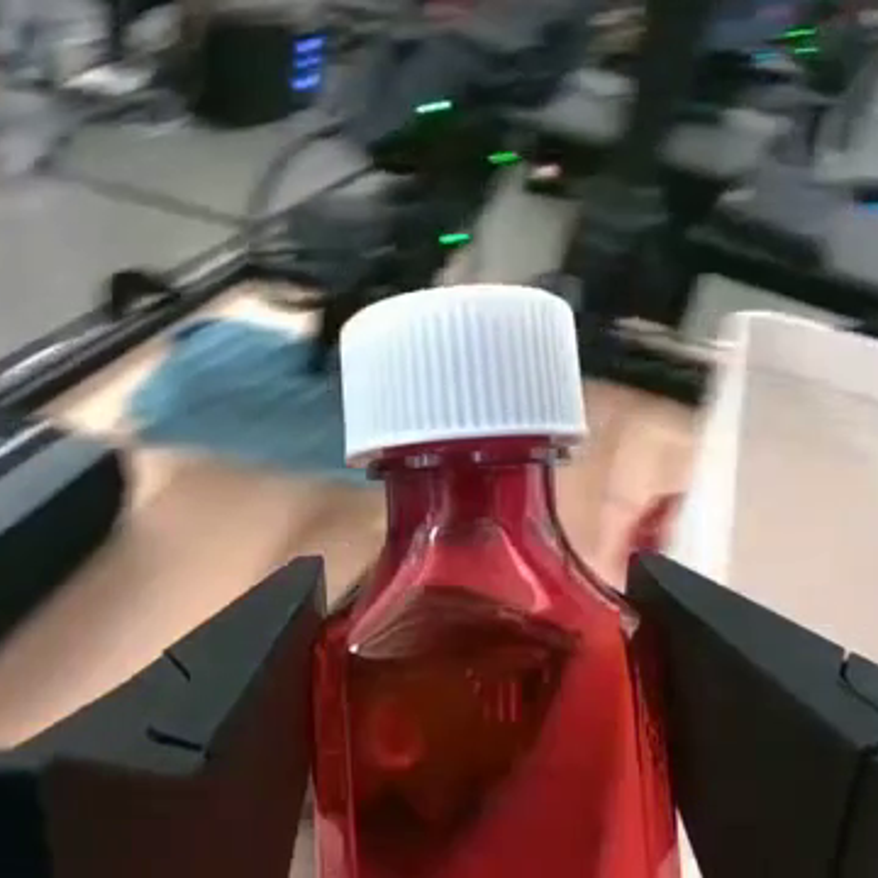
<question>Could you check which is nearer to the camera, the teal cloth at pixel (235, 401) or the red bottle at pixel (488, 754)?</question>
<answer>The red bottle.</answer>
<question>Give the depth of the white cap at pixel (457, 352) relative to the camera.</question>
<answer>8.8 cm.</answer>
<question>What's the actual width across the white cap at pixel (457, 352)?</question>
<answer>1.8 cm.</answer>
